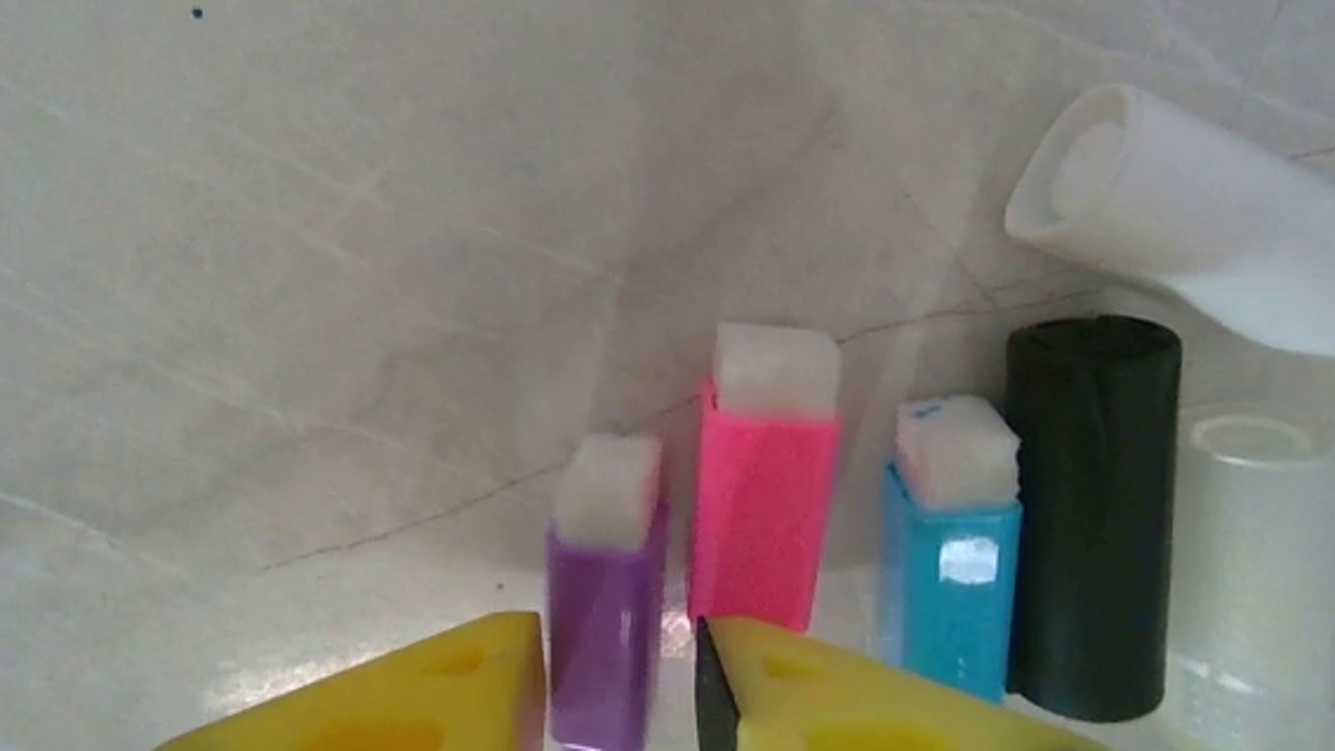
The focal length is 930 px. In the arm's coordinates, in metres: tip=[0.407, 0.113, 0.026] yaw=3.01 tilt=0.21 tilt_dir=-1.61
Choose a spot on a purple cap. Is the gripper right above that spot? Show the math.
Purple cap: pixel (608, 653)
Where the gripper would land: (623, 662)
Gap right in the image ≈ -0.001 m
Gap up in the image ≈ 0.002 m
Image right, in the arm's axes = (cos(yaw), sin(yaw)) = (cos(3.01), sin(3.01)) = (-0.991, 0.131)
Image up, in the arm's axes = (-sin(yaw), cos(yaw)) = (-0.131, -0.991)
Move = gap right × image right + gap up × image up = -0.001 × (-0.991, 0.131) + 0.002 × (-0.131, -0.991) = (0.001, -0.002) m
New position = tip + move = (0.407, 0.113) + (0.001, -0.002) = (0.408, 0.111) m
Distance to move = √(0.001² + (-0.002)²) = 0.002 m
Lined up (within 0.02 m)? 0.002 < 0.02, so yes
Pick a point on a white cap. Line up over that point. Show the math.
White cap: pixel (1209, 217)
Where the gripper would land: (623, 662)
Gap right in the image ≈ 0.051 m
Gap up in the image ≈ 0.045 m
Image right, in the arm's axes = (cos(yaw), sin(yaw)) = (cos(3.01), sin(3.01)) = (-0.991, 0.131)
Image up, in the arm's axes = (-sin(yaw), cos(yaw)) = (-0.131, -0.991)
Move = gap right × image right + gap up × image up = 0.051 × (-0.991, 0.131) + 0.045 × (-0.131, -0.991) = (-0.056, -0.038) m
New position = tip + move = (0.407, 0.113) + (-0.056, -0.038) = (0.351, 0.075) m
Distance to move = √((-0.056)² + (-0.038)²) = 0.068 m
Lined up before moving (within 0.02 m)? 0.068 ≥ 0.02, so no
